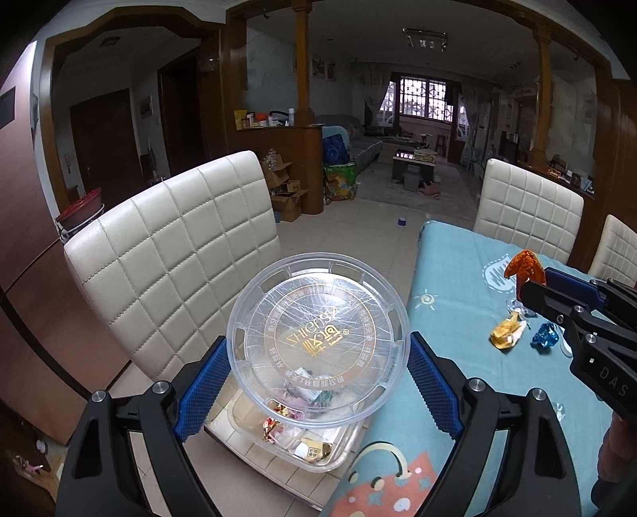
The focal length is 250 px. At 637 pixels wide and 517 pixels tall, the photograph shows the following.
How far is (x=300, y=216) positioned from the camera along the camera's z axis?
2.312 m

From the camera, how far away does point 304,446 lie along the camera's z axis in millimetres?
410

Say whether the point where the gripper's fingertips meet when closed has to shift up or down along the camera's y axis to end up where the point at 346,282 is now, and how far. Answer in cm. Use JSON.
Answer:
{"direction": "up", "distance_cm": 2.8}

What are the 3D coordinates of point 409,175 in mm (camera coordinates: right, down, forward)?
(1173, -1239, 2868)

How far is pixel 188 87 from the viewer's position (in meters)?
2.224

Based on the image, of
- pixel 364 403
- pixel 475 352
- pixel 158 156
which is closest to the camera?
pixel 364 403

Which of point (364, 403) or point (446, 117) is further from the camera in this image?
point (446, 117)

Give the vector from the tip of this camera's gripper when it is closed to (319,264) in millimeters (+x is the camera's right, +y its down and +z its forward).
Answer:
(0, -38, 3)

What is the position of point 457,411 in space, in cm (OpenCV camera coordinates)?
(4.5, 4.6, 6.0)

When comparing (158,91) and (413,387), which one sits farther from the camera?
(158,91)

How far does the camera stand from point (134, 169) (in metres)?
2.756

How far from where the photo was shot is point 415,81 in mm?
4030

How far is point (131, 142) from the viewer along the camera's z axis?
99.98 inches

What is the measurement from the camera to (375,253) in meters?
1.821

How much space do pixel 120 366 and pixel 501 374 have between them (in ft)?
5.302

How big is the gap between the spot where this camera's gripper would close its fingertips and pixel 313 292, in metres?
0.023

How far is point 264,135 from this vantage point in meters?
2.019

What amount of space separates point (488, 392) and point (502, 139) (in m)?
5.103

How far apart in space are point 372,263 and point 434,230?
3.830 feet

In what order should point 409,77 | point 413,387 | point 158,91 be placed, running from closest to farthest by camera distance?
point 413,387 < point 158,91 < point 409,77

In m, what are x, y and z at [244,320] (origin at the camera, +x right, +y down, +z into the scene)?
(-0.038, 0.026, 0.120)

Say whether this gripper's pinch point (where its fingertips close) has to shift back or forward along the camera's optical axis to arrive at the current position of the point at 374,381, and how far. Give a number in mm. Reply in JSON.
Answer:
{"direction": "back", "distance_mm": 25}

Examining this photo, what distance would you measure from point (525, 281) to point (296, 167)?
87.54 inches

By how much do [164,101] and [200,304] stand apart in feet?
10.900

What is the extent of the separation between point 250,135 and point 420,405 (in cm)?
247.6

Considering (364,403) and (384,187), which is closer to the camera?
(364,403)

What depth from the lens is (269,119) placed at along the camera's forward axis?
1.992 metres
